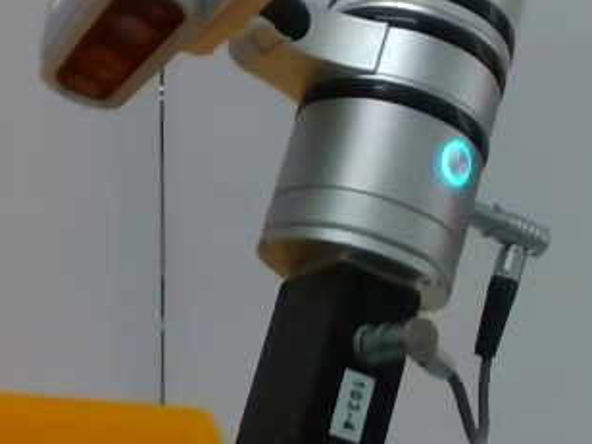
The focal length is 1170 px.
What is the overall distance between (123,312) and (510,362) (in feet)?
0.959

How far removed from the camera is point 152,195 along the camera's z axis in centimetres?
93.1

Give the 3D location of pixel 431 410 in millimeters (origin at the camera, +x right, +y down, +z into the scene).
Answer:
(102, 141, 869)

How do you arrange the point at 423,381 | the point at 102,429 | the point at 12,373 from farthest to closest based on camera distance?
1. the point at 423,381
2. the point at 12,373
3. the point at 102,429

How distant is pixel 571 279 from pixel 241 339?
0.854 ft

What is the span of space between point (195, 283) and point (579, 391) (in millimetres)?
309

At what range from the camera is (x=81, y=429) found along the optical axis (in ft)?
1.910

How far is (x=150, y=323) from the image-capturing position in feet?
3.052

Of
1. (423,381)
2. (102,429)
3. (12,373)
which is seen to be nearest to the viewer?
(102,429)

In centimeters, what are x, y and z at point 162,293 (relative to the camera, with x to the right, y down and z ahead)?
(-10.8, 5.7, 94.3)

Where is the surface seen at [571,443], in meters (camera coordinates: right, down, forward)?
(0.199, 0.160, 0.836)

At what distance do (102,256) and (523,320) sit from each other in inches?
12.28

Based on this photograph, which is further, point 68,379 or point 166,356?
point 166,356

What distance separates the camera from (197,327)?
93.2cm

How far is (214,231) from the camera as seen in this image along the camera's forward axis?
92.6 cm

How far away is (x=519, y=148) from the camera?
849 mm

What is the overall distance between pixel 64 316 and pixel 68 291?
0.018 m

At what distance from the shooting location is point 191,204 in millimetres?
932

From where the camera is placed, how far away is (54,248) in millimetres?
807

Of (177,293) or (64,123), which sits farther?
(177,293)

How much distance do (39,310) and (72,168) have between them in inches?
4.14

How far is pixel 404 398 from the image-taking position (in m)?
0.876
